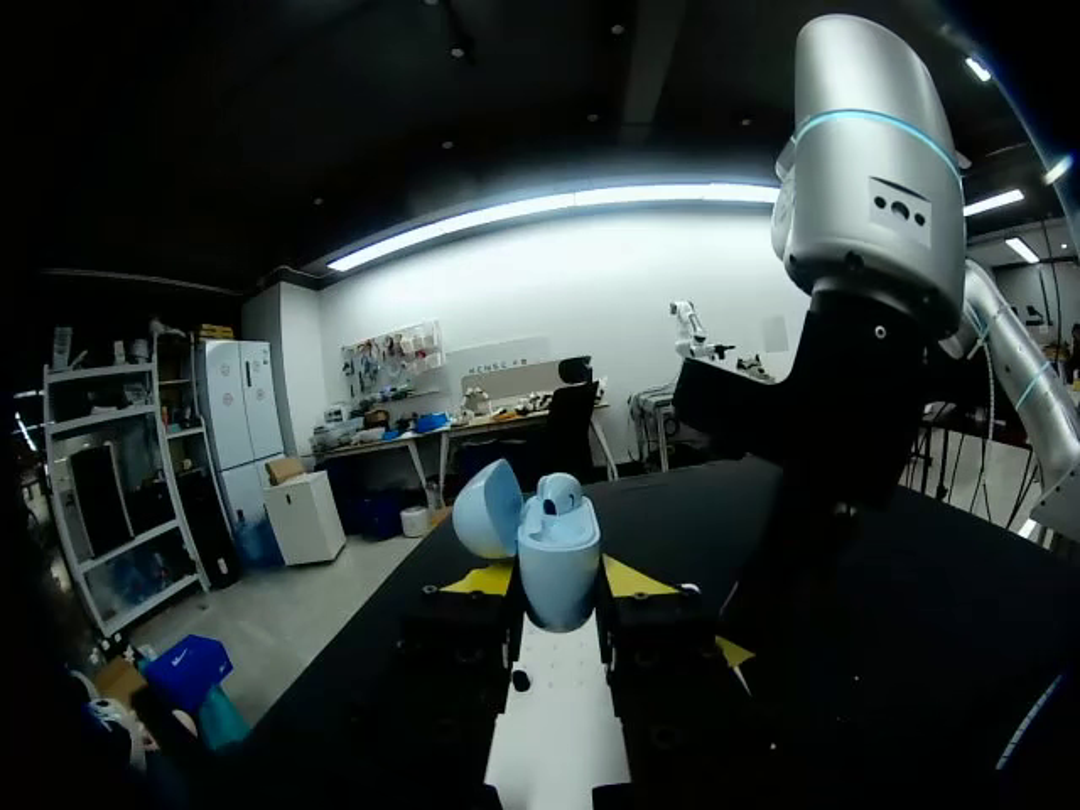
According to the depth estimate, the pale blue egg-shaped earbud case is 9 centimetres from the camera.
